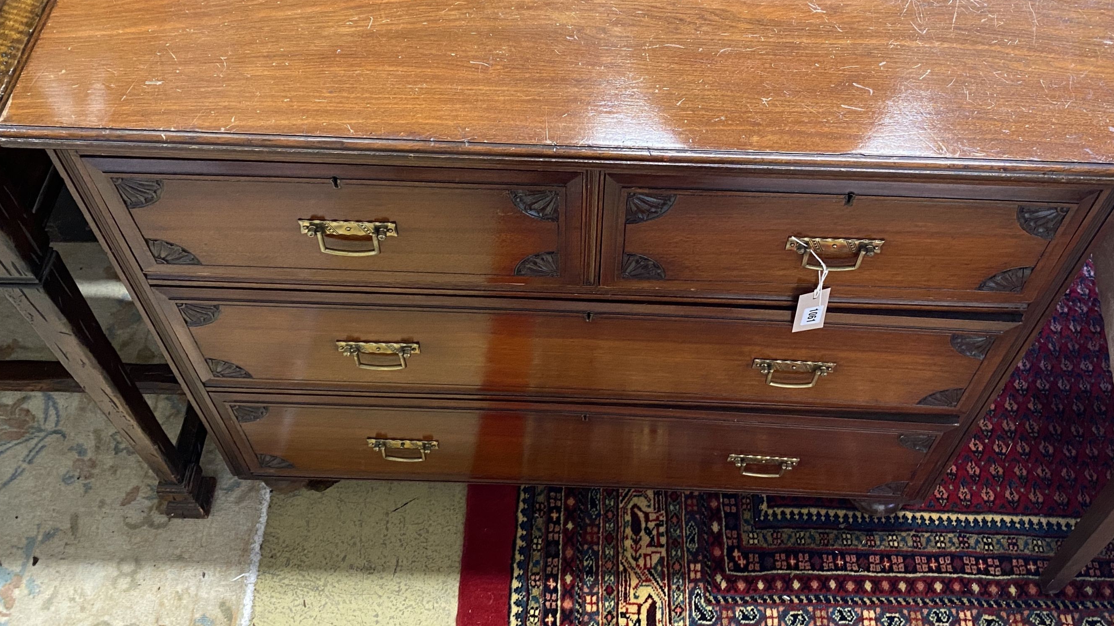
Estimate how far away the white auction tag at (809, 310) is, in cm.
106.5
